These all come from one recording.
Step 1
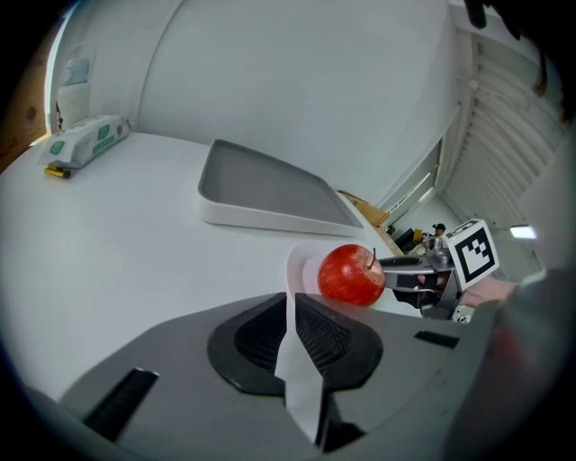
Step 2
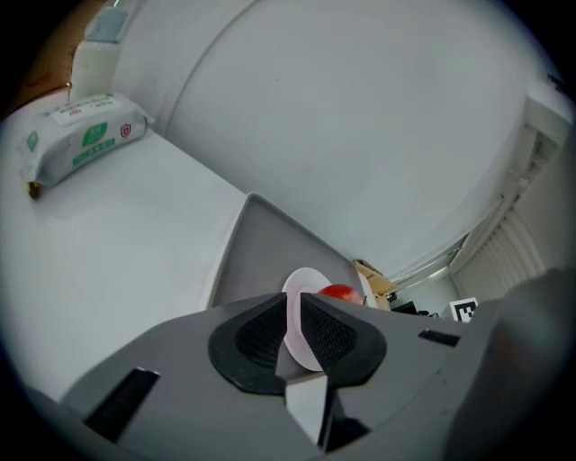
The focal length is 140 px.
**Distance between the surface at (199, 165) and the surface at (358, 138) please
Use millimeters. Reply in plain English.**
~375mm

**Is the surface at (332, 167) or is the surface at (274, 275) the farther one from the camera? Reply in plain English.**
Farther: the surface at (332, 167)

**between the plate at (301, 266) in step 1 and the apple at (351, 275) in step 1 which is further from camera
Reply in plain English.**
The plate, by depth.

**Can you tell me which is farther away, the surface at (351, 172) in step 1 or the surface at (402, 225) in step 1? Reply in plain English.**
The surface at (402, 225) in step 1 is more distant.

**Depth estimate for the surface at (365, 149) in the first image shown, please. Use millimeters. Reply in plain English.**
I'd estimate 680mm.

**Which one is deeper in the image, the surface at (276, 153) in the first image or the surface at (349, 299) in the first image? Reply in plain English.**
the surface at (276, 153) in the first image

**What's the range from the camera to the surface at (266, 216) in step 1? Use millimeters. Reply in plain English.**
Looks like 187mm.

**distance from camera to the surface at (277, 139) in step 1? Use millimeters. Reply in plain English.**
That's 470mm.

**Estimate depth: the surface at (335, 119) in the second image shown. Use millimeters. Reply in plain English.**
That's 259mm.

